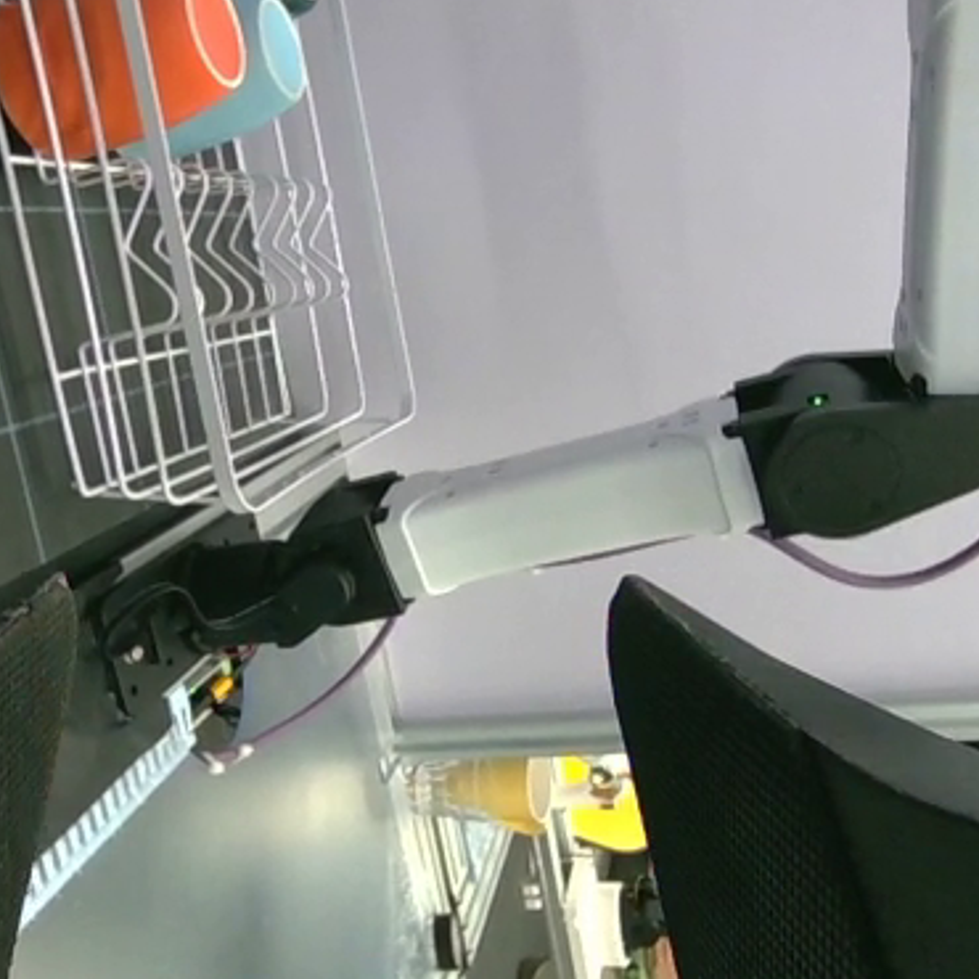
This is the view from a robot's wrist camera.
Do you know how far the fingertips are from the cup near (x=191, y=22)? My estimate: 39.9 cm.
